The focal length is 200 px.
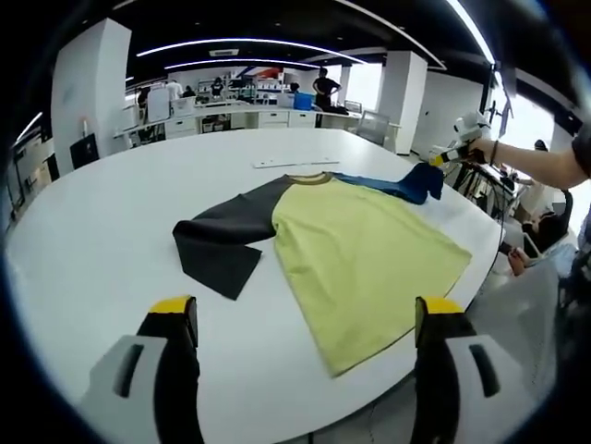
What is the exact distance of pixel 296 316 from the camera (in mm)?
206

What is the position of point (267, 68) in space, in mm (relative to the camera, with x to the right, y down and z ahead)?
(-1291, -5234, 5289)

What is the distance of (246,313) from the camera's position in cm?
20.1

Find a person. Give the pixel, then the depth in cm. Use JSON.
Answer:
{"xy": [325, 86], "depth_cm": 345.4}

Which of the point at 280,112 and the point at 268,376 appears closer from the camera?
the point at 268,376

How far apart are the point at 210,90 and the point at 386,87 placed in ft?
15.686

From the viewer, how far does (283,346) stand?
17.4 centimetres

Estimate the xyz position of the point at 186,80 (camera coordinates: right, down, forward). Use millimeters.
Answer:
(-3929, -4629, 4404)

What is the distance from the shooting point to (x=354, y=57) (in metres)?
4.367

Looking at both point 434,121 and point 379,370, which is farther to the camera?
point 434,121

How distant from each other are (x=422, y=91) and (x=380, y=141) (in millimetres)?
2689

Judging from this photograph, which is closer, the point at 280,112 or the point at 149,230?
the point at 149,230

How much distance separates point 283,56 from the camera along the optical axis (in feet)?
16.968

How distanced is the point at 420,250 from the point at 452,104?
5222 mm

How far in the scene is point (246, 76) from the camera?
4.457 metres

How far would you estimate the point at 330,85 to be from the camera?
343.2cm

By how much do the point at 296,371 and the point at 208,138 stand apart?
0.977 meters

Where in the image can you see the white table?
(111, 240)

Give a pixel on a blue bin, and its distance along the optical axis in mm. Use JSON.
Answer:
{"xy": [305, 99], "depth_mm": 2394}

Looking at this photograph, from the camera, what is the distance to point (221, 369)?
139mm
